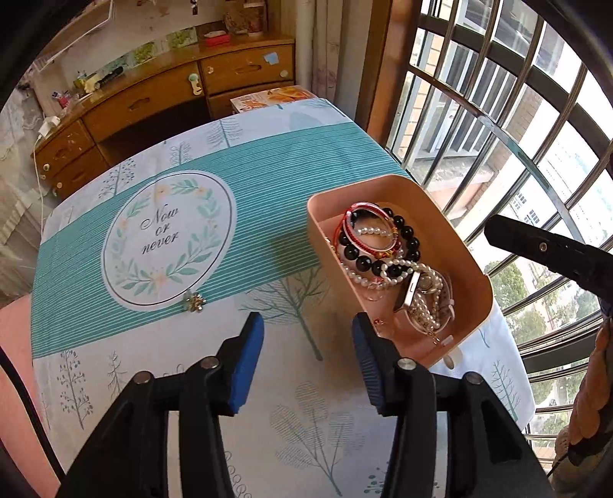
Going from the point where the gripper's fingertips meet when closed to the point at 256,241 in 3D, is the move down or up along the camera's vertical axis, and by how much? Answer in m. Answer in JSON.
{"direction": "up", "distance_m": 0.054}

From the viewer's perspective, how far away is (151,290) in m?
0.214

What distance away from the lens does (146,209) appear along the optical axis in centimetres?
26.4

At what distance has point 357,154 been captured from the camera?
0.313 metres

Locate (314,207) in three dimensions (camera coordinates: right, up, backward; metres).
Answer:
(0.009, 0.050, -0.224)

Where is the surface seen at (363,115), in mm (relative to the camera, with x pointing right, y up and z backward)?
(201, 500, -689)

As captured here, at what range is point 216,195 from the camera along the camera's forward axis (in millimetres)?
273

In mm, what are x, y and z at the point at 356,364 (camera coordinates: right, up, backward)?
(45, -91, -189)

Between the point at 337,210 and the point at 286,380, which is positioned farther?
the point at 337,210

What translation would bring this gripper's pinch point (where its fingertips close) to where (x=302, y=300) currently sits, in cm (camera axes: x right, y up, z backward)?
(-0.3, -0.2, -8.5)

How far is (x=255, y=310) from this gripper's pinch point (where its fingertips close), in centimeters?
9.2

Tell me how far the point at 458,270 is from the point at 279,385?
0.676 feet

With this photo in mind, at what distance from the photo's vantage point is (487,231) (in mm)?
102

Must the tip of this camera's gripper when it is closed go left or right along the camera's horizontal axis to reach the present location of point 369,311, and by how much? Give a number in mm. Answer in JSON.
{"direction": "right", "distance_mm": 59}

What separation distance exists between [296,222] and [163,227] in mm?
165

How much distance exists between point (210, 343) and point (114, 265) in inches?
6.74

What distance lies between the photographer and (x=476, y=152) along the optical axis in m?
1.178

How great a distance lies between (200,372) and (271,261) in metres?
0.167

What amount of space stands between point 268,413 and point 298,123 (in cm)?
40.2

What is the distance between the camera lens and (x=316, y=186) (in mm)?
280

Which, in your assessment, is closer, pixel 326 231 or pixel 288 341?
pixel 288 341

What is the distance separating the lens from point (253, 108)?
555 millimetres

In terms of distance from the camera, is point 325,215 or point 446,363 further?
point 325,215

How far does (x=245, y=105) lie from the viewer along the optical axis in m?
0.567

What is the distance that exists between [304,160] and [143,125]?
2.611 ft

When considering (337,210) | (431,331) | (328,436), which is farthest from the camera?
(337,210)

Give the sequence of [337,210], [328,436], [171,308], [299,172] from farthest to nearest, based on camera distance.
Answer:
[299,172] → [337,210] → [171,308] → [328,436]
